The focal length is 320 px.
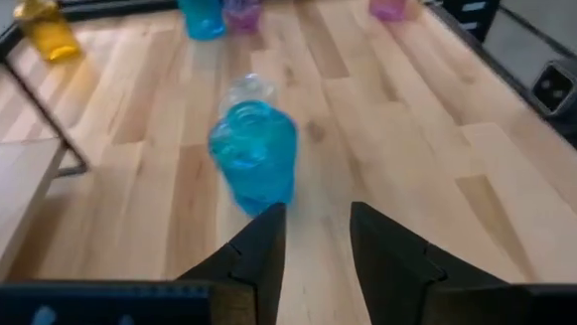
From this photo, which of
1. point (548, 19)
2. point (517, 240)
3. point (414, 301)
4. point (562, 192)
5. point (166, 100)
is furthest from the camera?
point (548, 19)

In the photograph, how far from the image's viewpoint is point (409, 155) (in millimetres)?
331

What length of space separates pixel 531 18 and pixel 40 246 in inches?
106.76

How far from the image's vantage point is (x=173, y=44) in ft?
1.76

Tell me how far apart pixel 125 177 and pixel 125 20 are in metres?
0.42

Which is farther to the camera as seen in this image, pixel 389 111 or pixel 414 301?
pixel 389 111

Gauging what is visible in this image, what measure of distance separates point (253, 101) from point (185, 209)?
0.13m

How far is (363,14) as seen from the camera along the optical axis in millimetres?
558

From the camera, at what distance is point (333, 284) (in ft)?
0.81

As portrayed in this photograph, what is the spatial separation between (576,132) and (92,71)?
632mm

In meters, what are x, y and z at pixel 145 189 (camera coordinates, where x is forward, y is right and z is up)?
(0.328, -0.145, -0.027)

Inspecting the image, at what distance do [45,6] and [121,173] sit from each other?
340mm

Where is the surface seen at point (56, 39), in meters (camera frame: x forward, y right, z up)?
(0.507, -0.367, 0.194)

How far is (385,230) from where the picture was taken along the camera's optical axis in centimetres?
8.2

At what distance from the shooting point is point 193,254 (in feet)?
0.90

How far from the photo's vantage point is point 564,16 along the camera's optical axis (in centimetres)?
203.5

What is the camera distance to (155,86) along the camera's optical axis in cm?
45.3

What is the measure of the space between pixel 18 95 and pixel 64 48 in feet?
0.35

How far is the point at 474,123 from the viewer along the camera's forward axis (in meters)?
0.36

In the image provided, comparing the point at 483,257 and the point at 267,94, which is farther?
the point at 267,94

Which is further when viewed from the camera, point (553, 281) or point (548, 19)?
point (548, 19)

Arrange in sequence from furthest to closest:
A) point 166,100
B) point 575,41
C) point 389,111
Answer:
point 575,41, point 166,100, point 389,111

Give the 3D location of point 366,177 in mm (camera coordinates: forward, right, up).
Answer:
(316, 77, -15)
